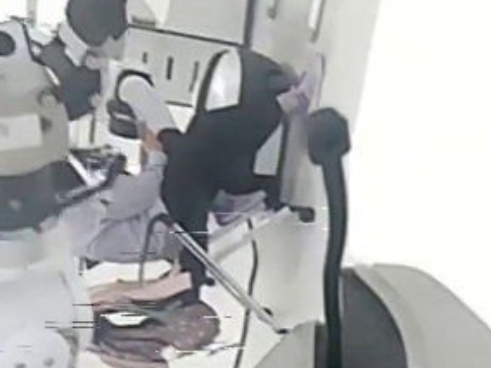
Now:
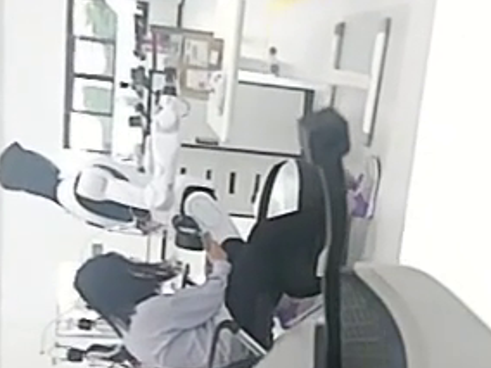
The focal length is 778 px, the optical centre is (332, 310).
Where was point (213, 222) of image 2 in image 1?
[149, 109]
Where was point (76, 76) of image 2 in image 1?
out of view
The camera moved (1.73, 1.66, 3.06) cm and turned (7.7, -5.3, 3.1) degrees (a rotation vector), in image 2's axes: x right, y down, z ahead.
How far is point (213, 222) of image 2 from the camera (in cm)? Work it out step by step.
Match in image 1: (149, 109)
Lens distortion: small
Without the rotation = (149, 109) rotated by (-7.7, 5.3, -3.1) degrees = (220, 228)
Disparity in x = 220 − 213 = 7 px, too small to triangulate
Estimated depth ≈ 297.6 cm
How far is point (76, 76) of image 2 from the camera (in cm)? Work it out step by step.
Match in image 1: out of view, so can't triangulate
Estimated depth ≈ 660.1 cm
